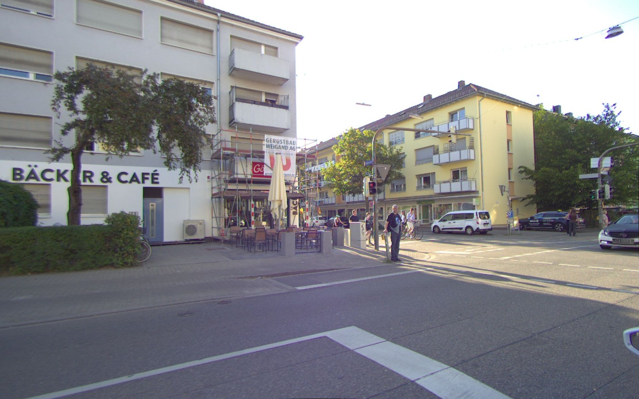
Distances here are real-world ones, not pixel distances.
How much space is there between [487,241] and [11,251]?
17.5 meters

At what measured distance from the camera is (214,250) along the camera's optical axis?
1271 centimetres

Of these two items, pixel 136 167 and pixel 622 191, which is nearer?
pixel 136 167

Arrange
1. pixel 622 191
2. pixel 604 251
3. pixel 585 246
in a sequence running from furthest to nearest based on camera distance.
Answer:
pixel 622 191
pixel 585 246
pixel 604 251

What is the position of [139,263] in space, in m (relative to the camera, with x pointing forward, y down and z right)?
(9.92, 1.78, -5.52)

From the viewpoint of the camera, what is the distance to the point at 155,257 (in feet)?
36.3

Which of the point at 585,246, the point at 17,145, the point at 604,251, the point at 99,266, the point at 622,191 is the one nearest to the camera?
the point at 99,266

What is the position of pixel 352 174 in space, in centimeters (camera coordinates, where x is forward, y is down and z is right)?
(4035, -325, 378)

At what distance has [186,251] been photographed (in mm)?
12294

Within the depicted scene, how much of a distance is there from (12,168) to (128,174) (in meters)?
4.11

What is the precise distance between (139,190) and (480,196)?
27.2 m

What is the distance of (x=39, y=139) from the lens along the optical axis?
46.7 ft

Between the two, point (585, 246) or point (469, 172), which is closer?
point (585, 246)

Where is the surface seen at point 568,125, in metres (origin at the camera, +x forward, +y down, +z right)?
(29.08, -6.53, 21.85)

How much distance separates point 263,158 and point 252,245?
174 inches

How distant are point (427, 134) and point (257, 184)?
22.7 m

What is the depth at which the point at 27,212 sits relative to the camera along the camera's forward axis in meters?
10.8

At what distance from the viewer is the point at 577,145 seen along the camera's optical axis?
27412 mm

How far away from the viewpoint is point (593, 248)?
38.8ft

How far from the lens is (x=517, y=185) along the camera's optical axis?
3323 centimetres

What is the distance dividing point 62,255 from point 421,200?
106 ft

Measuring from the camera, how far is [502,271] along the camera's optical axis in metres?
7.78
